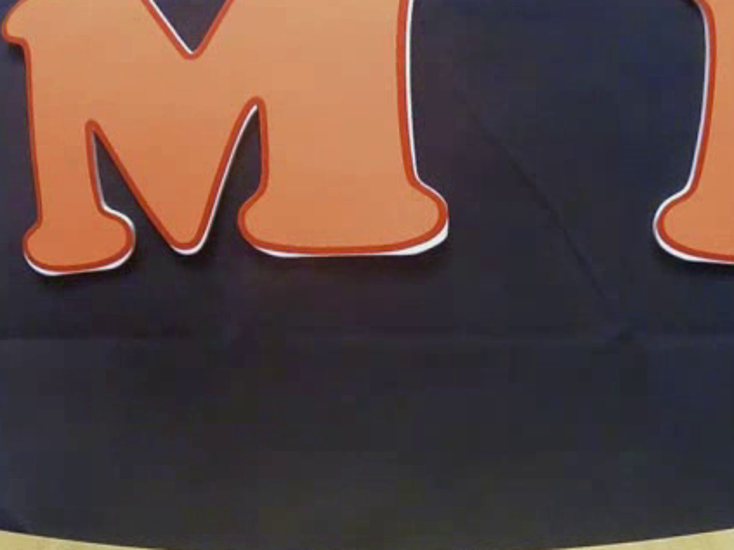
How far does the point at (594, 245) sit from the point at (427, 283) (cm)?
13.0 cm

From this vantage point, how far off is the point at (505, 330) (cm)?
It's about 42.2 cm away.

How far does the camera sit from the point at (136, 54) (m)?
I'd say 0.379 m.

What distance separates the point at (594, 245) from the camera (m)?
About 0.389 m.

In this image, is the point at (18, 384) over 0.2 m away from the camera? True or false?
True

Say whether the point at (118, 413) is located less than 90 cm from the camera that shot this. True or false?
True

